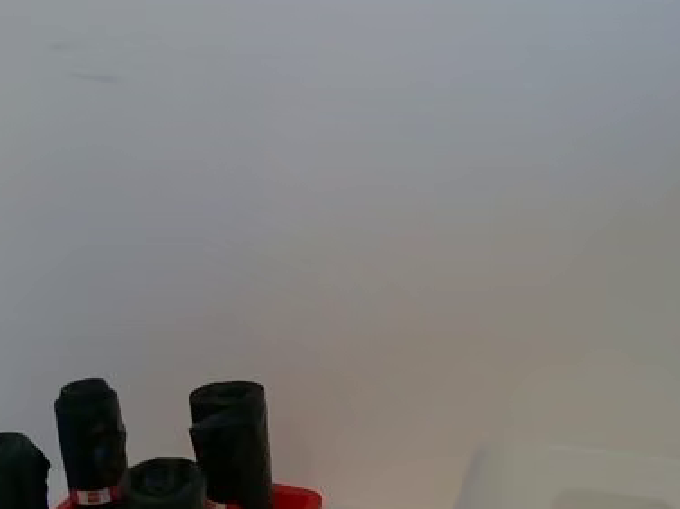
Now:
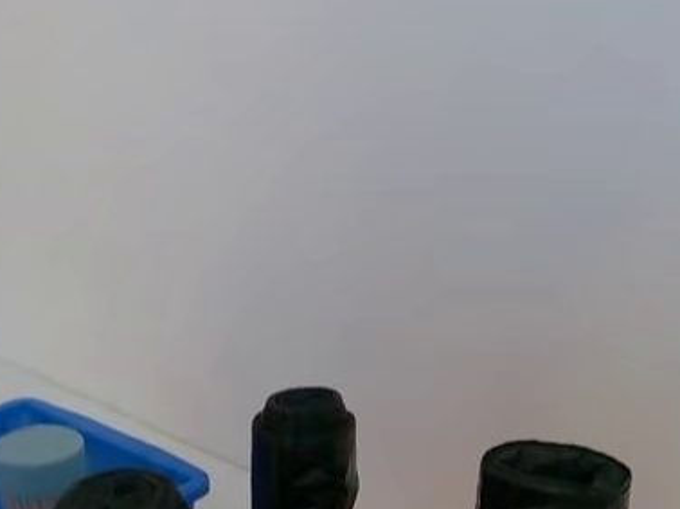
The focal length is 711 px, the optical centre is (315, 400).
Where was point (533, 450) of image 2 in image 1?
[214, 387]
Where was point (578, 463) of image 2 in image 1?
[238, 388]
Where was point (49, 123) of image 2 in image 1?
out of view
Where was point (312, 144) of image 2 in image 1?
[48, 218]
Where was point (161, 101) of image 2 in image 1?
out of view
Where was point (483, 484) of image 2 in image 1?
[192, 409]
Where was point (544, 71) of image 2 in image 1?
[194, 167]
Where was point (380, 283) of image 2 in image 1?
[116, 308]
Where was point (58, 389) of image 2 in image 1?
out of view
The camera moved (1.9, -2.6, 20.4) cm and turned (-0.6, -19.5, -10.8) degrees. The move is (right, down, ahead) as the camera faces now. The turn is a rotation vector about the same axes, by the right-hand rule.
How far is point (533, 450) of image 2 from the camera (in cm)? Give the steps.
Same point in image 1: (214, 387)
Lens distortion: small
Corrected for the turn = (214, 387) rotated by (0.6, 19.5, 10.8) degrees = (462, 384)
Disparity in x = 462 − 533 = -71 px
Pixels from centre = 462 − 315 = 147 px
Depth = (focal length × move right − pixels from centre × move ahead) ÷ disparity = (711 × 1.9 − 147 × 20.4) ÷ (-71) = (1350.9 − 2998.8) ÷ (-71) = -1647.9 ÷ (-71) = 23.2 cm
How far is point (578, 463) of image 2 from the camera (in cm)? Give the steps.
Same point in image 1: (238, 388)
Lens distortion: small
Corrected for the turn = (238, 388) rotated by (0.6, 19.5, 10.8) degrees = (486, 389)
Disparity in x = 486 − 578 = -92 px
Pixels from centre = 486 − 315 = 171 px
Depth = (focal length × move right − pixels from centre × move ahead) ÷ disparity = (711 × 1.9 − 171 × 20.4) ÷ (-92) = (1350.9 − 3488.4) ÷ (-92) = -2137.5 ÷ (-92) = 23.2 cm
